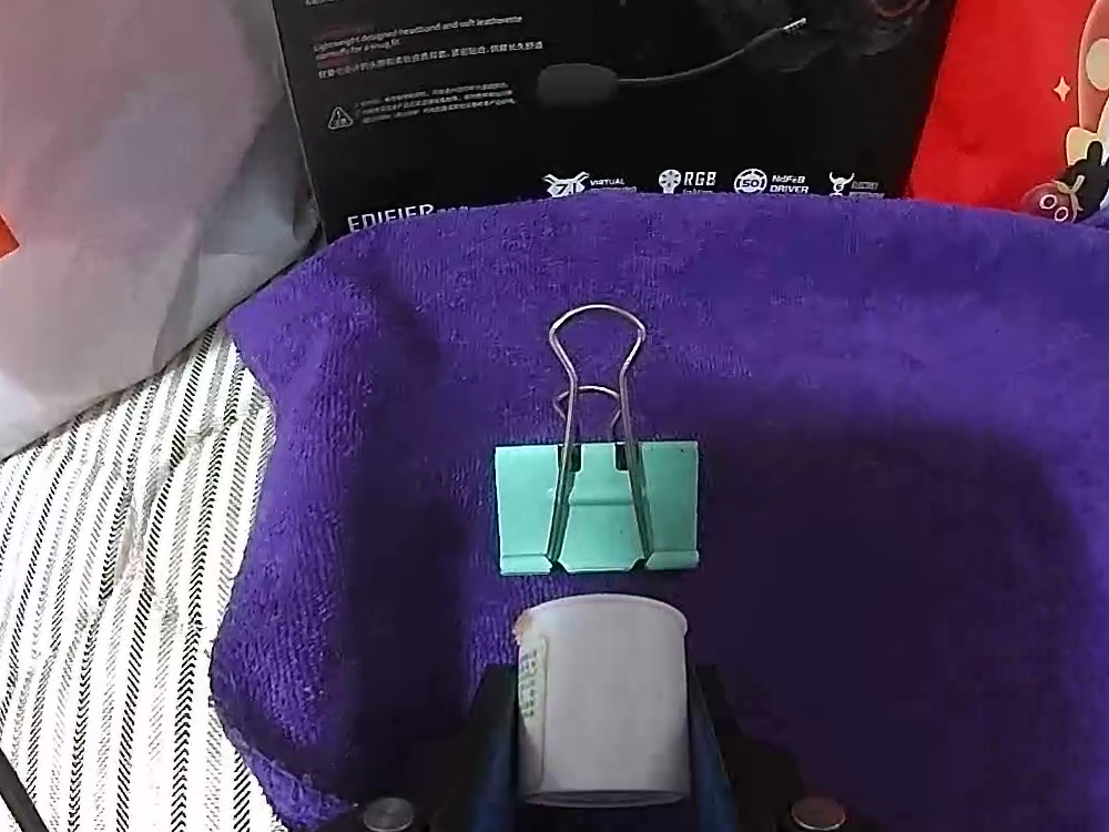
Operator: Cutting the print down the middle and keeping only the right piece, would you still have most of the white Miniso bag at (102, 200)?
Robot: No
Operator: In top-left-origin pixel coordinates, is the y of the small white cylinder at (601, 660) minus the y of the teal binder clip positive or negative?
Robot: Positive
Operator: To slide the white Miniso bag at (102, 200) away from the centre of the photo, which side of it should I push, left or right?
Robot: Right
